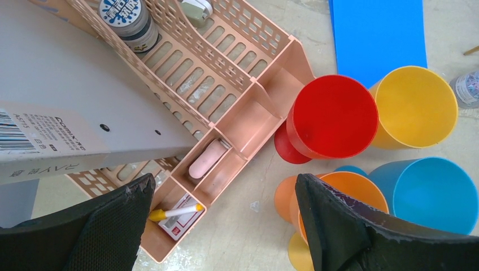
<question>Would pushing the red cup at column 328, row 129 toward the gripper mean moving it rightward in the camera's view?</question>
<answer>no</answer>
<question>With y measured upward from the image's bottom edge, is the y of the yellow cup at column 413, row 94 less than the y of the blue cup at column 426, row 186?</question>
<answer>no</answer>
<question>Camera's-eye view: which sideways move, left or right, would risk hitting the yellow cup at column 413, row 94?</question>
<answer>right</answer>
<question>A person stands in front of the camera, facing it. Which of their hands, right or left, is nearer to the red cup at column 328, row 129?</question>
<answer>left</answer>
